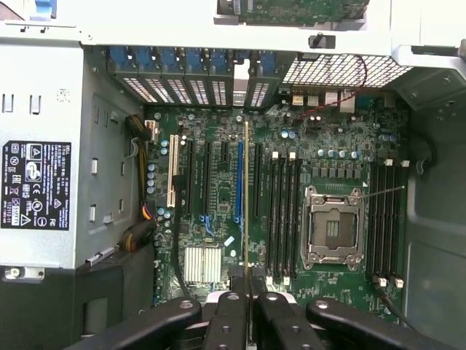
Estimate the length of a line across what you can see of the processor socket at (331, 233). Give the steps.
Actual size ≈ 8.3 cm
Endpoints: (331, 263), (333, 195)
Size in the image = √((333 − 331)² + (263 − 195)²) = 68 px
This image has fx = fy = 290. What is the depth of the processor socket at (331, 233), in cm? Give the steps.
Depth = focal length × actual size ÷ size in the image = 290 × 8.3 ÷ 68 = 35.4 cm
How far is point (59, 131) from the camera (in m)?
0.207
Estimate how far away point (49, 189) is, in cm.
20.7
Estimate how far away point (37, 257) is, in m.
0.208
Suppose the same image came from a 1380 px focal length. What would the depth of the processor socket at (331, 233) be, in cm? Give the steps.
Depth = focal length × actual size ÷ size in the image = 1380 × 8.3 ÷ 68 = 168.4 cm
